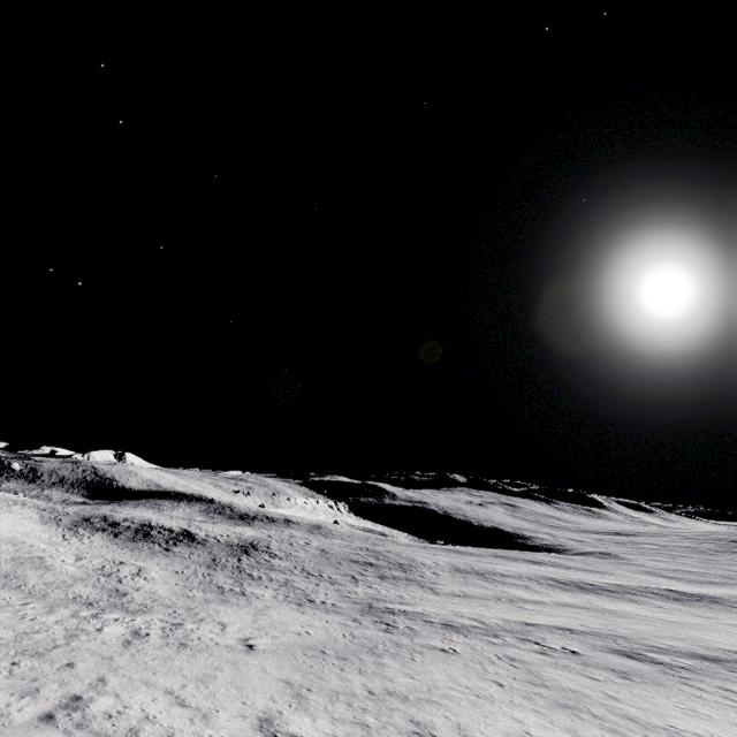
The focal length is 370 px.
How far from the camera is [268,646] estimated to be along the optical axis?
15.1m

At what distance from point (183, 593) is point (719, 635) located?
35.6 meters

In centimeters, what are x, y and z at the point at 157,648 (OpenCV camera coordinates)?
(-793, 1052, 1383)

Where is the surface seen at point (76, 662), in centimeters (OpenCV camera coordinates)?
(-912, 919, 1151)

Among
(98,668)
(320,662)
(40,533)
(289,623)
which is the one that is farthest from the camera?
(40,533)

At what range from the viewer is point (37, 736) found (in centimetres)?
713

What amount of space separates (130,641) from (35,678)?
17.0ft

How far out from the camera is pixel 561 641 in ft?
60.8

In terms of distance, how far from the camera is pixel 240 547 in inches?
1822

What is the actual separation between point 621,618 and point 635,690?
1993 cm

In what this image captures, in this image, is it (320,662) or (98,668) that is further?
(320,662)

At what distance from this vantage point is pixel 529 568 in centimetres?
6994

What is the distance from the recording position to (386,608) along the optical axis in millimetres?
25375

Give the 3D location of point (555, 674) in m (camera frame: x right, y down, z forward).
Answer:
(6.91, 11.29, 13.61)

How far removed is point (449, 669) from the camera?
13.4 metres

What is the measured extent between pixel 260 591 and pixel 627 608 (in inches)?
1317

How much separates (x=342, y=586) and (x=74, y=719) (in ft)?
92.2

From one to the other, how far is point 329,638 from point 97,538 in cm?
3971

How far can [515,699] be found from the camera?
36.2 feet

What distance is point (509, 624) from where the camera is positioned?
72.7 feet

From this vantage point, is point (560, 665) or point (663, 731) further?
point (560, 665)

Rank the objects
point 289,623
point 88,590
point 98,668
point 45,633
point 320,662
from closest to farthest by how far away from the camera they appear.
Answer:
point 98,668 → point 320,662 → point 45,633 → point 289,623 → point 88,590

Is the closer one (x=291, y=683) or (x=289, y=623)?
(x=291, y=683)
